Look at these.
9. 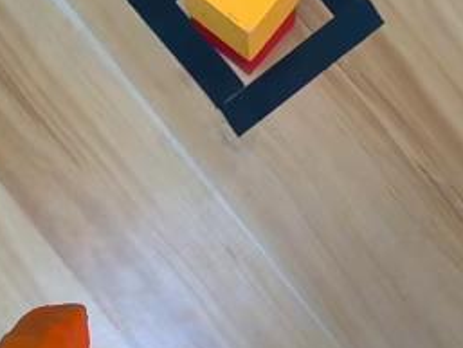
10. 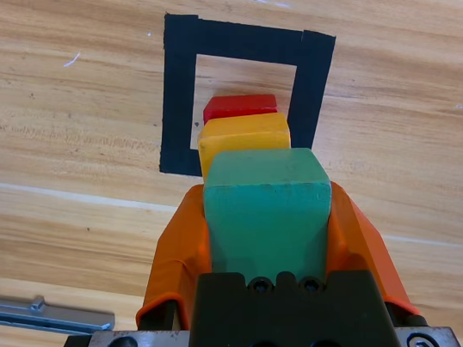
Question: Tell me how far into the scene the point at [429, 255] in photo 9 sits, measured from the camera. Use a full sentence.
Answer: The point at [429, 255] in photo 9 is at a depth of 38.3 cm.

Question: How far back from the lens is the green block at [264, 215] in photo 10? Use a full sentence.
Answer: The green block at [264, 215] in photo 10 is at a depth of 11.4 cm.

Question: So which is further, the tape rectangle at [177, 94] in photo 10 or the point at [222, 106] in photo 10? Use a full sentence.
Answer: Of the two, the tape rectangle at [177, 94] in photo 10 and the point at [222, 106] in photo 10, the farther is the tape rectangle at [177, 94] in photo 10.

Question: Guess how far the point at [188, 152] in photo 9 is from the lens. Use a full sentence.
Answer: The distance between the lens and the point at [188, 152] in photo 9 is 40.0 cm.

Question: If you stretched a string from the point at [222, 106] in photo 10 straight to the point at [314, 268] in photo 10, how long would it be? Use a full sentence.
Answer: The real-world distance between the point at [222, 106] in photo 10 and the point at [314, 268] in photo 10 is approximately 10.1 cm.

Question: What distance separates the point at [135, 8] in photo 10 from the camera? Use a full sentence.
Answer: Looking through the camera, the point at [135, 8] in photo 10 is about 20.2 cm away.

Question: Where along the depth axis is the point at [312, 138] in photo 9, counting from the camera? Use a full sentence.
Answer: The distance from the camera to the point at [312, 138] in photo 9 comes out to 39.7 cm.

